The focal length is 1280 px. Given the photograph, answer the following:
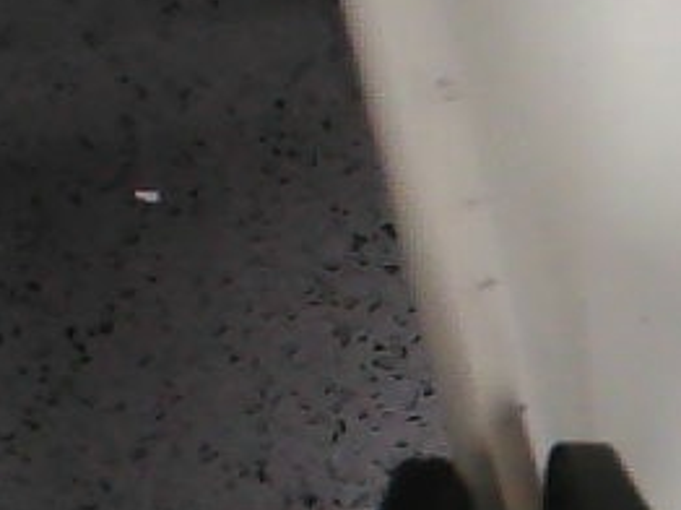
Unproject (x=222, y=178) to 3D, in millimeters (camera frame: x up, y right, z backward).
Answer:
(14, -21, -229)

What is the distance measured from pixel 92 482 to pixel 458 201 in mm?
114

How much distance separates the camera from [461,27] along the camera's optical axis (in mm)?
131

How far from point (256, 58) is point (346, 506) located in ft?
0.263

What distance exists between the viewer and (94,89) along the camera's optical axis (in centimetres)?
23.0

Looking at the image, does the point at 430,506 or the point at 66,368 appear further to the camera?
the point at 66,368

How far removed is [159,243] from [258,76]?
34 millimetres

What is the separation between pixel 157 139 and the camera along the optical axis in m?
0.230

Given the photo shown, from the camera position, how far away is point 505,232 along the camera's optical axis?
0.438ft

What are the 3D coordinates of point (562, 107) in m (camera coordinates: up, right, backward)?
(0.015, 0.023, -0.131)

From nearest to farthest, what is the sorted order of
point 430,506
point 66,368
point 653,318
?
1. point 430,506
2. point 653,318
3. point 66,368

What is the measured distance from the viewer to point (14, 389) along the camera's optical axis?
22.8cm

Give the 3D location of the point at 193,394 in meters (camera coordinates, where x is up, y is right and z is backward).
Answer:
(-0.024, -0.025, -0.228)

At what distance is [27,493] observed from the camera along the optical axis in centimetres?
22.6

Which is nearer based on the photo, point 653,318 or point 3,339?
point 653,318

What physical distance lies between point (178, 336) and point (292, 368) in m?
0.020

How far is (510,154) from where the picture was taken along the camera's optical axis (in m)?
0.132

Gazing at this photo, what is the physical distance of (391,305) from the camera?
23.0 cm

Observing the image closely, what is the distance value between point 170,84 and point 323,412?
0.208 feet

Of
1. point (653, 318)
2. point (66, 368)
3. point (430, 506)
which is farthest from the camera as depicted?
point (66, 368)

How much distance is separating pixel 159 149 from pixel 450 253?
0.103 m

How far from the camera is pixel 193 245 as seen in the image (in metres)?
0.229
